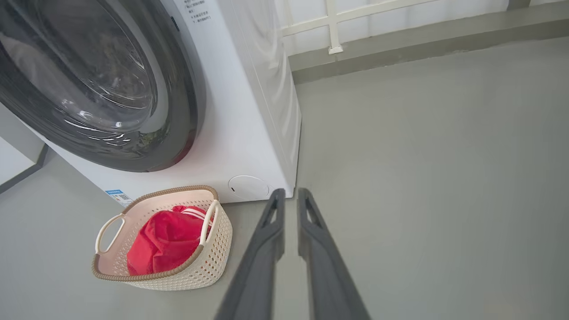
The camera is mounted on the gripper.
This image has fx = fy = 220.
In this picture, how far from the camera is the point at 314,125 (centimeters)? 77.1
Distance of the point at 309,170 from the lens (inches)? 24.5
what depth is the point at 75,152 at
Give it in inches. 18.4
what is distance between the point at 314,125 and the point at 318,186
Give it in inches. 10.9
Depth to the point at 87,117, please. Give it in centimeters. 44.5
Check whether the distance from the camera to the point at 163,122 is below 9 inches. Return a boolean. false
